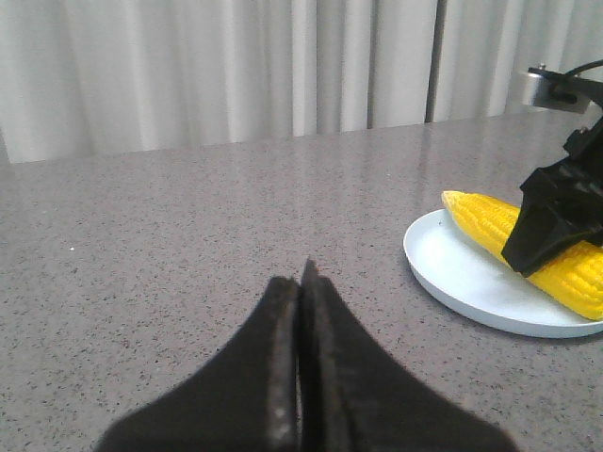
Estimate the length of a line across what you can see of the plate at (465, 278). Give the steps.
Actual span ~ 15.1 cm
Edges: (407, 231), (558, 337)
Span in pixels = sqrt((558 - 407)**2 + (337 - 231)**2) = 184 px
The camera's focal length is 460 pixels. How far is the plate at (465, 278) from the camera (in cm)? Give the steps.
Depth = focal length * actual span / span in pixels = 460 * 15.1 / 184 = 37.8 cm
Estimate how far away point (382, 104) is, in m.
0.819
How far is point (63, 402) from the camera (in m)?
0.286
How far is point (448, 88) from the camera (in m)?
0.831
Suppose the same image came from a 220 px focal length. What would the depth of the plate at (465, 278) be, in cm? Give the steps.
Depth = focal length * actual span / span in pixels = 220 * 15.1 / 184 = 18.1 cm
